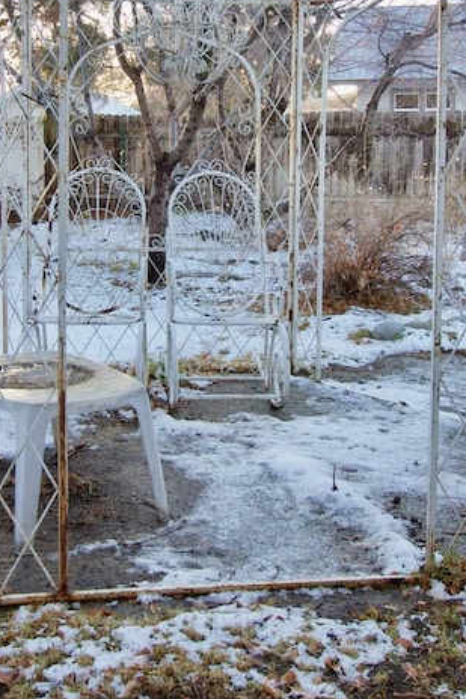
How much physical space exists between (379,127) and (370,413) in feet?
25.0

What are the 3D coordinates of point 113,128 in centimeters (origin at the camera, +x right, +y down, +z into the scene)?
(-155, -288, 1129)

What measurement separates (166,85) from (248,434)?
372 centimetres

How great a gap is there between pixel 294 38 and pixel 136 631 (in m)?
3.72

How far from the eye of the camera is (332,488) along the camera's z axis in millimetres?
3785

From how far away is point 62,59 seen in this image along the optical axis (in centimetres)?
251

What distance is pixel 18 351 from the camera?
4212mm

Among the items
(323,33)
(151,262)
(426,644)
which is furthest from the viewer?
(151,262)

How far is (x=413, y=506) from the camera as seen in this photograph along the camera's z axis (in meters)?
3.71

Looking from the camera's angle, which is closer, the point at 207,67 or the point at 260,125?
the point at 260,125

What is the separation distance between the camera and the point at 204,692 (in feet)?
8.01

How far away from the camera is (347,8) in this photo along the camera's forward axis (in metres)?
7.21

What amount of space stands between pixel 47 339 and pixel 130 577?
9.13ft

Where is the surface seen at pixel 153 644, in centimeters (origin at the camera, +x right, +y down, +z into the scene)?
(-23, 81, 262)

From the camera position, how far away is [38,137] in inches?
180

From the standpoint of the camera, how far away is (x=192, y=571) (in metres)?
3.08

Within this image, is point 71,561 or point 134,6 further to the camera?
point 134,6

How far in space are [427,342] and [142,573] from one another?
389cm

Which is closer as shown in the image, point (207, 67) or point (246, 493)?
point (246, 493)

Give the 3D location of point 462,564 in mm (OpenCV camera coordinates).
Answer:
(766, 707, 3157)

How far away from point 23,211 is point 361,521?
242 cm

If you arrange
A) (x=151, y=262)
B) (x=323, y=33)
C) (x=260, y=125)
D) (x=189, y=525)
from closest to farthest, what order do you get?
(x=189, y=525) < (x=260, y=125) < (x=323, y=33) < (x=151, y=262)

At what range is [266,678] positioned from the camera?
2506 mm
